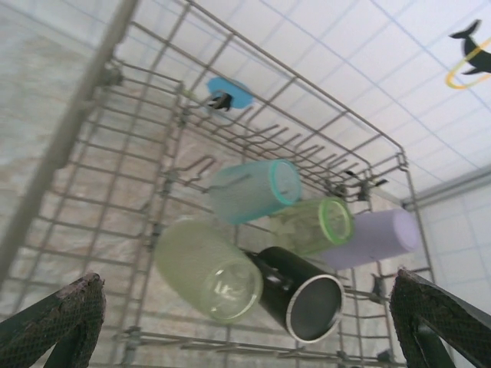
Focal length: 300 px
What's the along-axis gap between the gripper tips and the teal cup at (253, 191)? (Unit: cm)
23 cm
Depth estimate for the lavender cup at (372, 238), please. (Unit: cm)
42 cm
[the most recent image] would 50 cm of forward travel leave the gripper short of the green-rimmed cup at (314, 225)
no
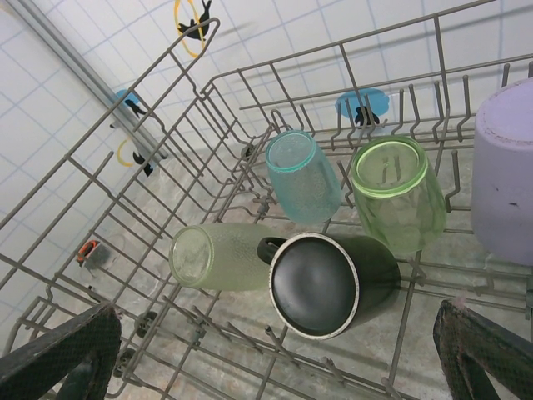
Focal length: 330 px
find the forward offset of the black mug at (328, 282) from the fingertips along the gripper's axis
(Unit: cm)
12 cm
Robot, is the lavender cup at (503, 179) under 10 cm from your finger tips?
no
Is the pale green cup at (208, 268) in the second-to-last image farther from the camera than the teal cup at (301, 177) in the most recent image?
no
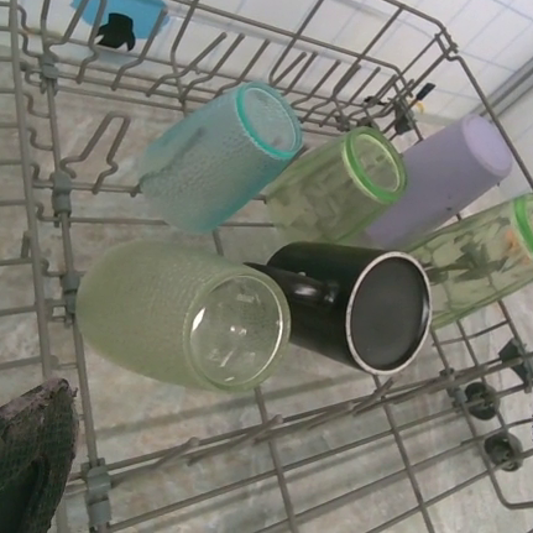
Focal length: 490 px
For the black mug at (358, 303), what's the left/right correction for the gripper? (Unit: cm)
right: 3 cm
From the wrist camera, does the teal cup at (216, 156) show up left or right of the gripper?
left
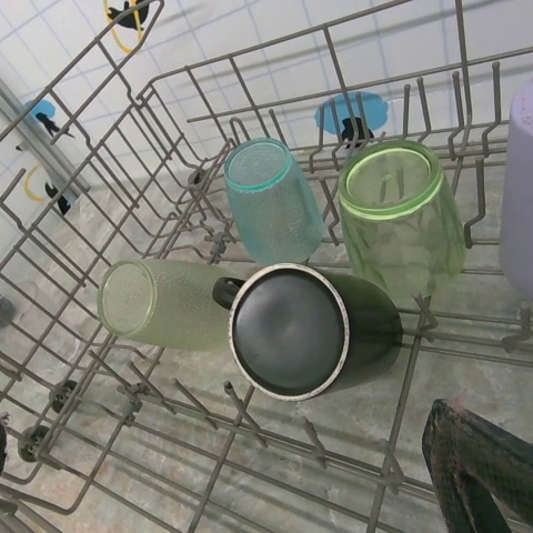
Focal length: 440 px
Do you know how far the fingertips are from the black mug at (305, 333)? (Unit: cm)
16 cm
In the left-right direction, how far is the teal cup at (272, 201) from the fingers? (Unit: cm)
right: 5 cm
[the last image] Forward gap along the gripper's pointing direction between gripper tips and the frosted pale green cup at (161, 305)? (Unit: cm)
19 cm
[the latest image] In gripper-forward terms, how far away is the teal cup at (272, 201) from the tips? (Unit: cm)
25 cm
